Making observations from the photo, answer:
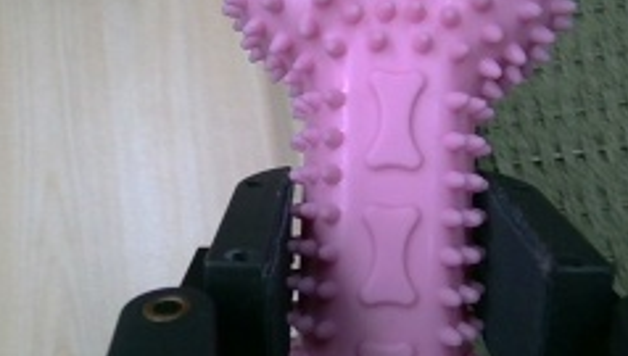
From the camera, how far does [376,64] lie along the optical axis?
0.078 meters

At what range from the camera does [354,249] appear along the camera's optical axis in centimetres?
7.6

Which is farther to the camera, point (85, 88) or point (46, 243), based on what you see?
point (85, 88)

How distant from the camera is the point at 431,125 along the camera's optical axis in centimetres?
7.6

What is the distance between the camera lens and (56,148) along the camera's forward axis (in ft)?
1.018

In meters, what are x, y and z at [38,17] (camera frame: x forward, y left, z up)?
(0.337, 0.162, 0.095)

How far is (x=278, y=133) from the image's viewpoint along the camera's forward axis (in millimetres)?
295

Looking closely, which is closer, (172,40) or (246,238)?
(246,238)

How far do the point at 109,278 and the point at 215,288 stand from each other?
0.784 feet

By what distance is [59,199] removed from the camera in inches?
11.88

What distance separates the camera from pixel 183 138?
0.302m

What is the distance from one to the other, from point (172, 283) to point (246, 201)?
0.694ft

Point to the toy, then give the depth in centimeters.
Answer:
(399, 159), 7.5 centimeters

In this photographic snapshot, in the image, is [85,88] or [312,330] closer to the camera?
[312,330]

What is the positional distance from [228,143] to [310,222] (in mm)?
224

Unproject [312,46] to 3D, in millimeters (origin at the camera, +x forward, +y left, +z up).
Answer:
(80, 0, 18)

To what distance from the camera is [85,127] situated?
12.27 inches
